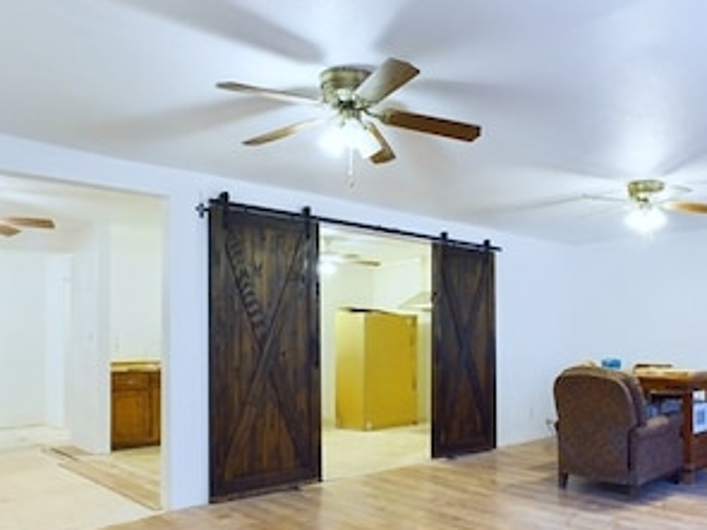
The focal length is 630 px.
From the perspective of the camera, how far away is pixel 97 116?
12.8ft

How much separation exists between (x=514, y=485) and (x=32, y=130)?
13.5 ft

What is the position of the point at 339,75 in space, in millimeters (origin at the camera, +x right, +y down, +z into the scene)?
(-22, -818, 2985)

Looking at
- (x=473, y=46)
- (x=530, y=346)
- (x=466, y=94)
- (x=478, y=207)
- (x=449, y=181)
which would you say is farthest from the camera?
(x=530, y=346)

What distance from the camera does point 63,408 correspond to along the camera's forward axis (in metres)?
9.06

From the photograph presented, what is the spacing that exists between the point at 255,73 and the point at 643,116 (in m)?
2.02

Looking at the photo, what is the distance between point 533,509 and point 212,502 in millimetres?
2348

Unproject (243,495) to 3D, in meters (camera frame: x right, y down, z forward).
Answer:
(-0.80, 1.79, 4.81)

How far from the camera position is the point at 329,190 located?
5.42 m

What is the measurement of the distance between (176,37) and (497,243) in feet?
15.5

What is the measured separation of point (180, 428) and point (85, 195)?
2.30 m

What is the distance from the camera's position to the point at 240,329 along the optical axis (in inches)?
197

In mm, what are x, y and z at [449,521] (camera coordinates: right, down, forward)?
(650, 1700, 3897)

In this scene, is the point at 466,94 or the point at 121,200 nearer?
the point at 466,94

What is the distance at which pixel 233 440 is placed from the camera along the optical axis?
4.84 m

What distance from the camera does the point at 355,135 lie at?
3.14 m

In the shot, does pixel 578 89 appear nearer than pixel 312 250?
Yes

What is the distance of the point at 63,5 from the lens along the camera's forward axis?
2.68 metres

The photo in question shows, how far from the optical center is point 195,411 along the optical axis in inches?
187

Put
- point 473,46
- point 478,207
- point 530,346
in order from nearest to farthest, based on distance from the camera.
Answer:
point 473,46
point 478,207
point 530,346

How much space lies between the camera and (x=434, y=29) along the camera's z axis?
2.59m

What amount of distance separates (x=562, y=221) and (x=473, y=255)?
3.23 ft

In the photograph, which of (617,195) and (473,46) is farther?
(617,195)
